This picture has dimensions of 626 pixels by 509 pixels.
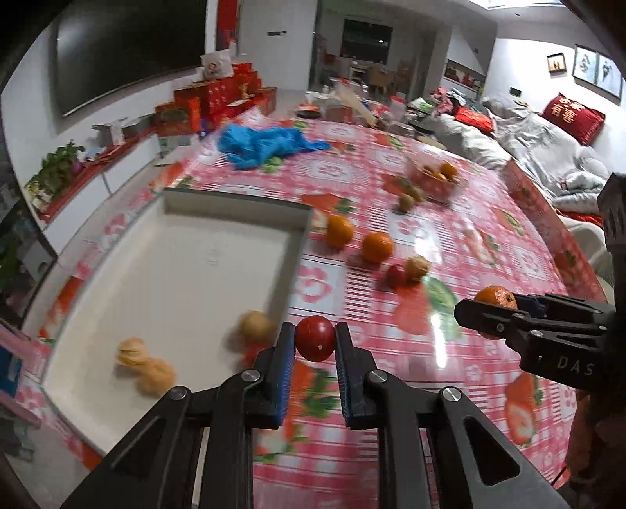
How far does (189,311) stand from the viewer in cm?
19.7

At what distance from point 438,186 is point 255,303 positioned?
0.326 meters

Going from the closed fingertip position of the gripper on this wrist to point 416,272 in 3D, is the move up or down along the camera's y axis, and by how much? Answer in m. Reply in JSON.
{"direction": "up", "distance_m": 0.030}

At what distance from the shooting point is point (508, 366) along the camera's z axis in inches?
7.22

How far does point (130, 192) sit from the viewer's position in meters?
1.201

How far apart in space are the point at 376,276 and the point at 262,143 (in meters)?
0.318

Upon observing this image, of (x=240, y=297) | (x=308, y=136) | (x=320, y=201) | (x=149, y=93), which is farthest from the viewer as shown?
(x=149, y=93)

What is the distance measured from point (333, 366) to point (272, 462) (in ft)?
0.305

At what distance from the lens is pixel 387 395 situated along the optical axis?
0.067 m

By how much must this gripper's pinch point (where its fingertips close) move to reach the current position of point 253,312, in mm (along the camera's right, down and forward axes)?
(-48, 0, 51)

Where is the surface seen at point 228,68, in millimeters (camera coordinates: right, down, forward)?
(-818, -1876, 1582)

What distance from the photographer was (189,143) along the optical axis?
147.5 centimetres

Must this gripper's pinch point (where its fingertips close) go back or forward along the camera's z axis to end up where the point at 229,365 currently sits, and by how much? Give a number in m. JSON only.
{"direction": "forward", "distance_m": 0.041}

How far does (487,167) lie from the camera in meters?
1.165

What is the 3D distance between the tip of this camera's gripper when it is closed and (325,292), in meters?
0.102

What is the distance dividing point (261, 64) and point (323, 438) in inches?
191.22

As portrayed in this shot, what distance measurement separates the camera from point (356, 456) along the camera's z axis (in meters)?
0.136

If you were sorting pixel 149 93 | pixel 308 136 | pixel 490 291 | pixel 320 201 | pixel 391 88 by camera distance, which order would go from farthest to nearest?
pixel 391 88
pixel 149 93
pixel 308 136
pixel 320 201
pixel 490 291

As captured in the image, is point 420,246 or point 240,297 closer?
point 240,297

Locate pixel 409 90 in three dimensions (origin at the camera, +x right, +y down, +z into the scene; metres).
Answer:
(1.926, -3.629, 3.677)

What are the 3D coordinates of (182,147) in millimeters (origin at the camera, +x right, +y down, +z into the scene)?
(-883, -799, 1281)

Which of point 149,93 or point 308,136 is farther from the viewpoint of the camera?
point 149,93

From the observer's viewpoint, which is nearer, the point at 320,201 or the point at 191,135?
the point at 320,201

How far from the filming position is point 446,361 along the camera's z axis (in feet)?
0.626

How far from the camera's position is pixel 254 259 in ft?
0.802

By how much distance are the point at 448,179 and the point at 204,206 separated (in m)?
0.402

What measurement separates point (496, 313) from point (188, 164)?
444mm
